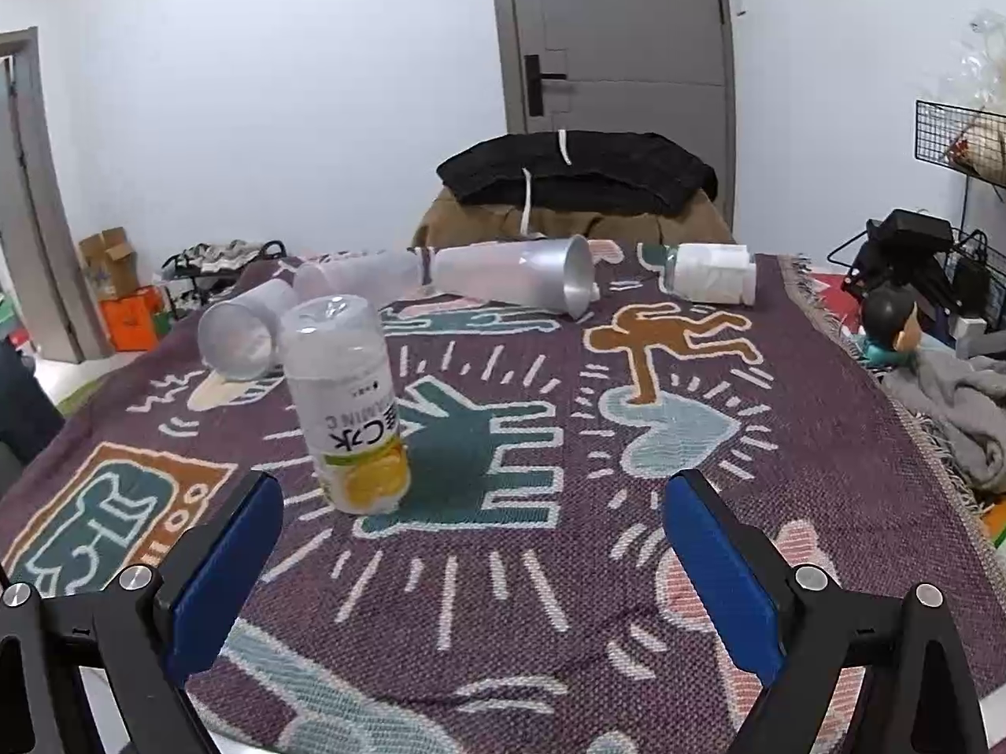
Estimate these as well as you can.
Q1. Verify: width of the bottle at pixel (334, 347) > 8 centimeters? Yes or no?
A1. No

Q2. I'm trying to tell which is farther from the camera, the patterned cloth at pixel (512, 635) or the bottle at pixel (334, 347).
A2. I'd go with the bottle.

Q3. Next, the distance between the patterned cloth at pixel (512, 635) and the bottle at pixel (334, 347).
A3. Approximately 17.6 centimeters.

